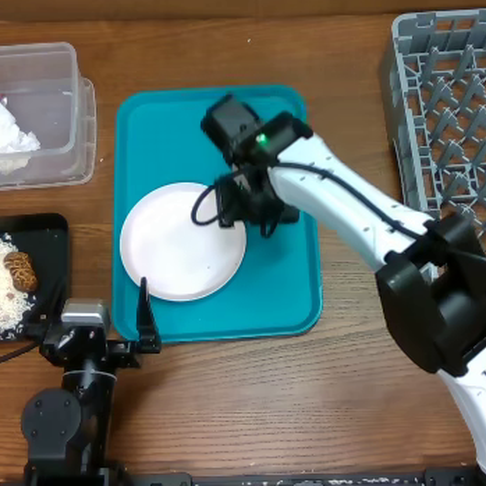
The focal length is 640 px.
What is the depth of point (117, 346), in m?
0.692
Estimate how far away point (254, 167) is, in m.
0.672
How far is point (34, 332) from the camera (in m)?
0.688
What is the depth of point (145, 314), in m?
0.707
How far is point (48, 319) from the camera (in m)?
0.745
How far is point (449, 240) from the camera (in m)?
0.528
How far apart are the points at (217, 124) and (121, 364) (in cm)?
29.7
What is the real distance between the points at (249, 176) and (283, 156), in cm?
4.6
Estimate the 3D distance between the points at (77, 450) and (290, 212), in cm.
39.1
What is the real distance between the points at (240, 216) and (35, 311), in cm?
27.5
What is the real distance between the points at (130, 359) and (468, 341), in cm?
36.7
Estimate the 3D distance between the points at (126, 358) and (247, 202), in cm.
24.1
